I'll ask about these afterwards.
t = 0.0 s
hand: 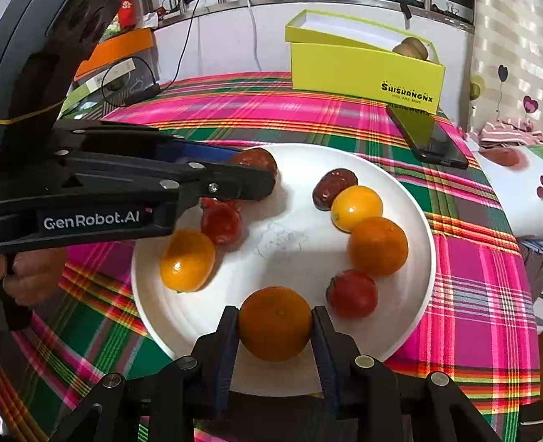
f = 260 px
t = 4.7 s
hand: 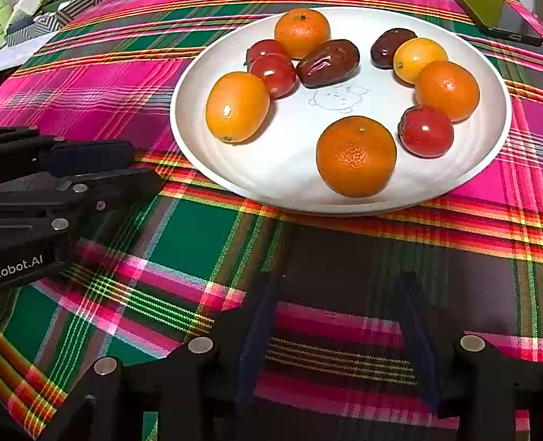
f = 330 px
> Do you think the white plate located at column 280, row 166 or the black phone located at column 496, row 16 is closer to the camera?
The white plate.
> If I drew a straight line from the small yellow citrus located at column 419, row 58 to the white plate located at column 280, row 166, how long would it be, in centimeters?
10.5 cm.
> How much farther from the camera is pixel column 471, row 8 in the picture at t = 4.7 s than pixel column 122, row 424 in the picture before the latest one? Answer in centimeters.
20.8 cm.
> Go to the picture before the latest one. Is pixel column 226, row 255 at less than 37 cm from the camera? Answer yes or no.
Yes.
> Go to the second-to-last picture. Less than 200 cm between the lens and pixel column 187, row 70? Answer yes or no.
Yes.
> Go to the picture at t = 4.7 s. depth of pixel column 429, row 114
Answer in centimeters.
13.7 cm.
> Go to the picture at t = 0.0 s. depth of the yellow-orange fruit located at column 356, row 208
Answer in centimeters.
15.6 cm.
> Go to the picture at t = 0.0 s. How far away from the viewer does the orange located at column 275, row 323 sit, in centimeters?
10.0 cm.
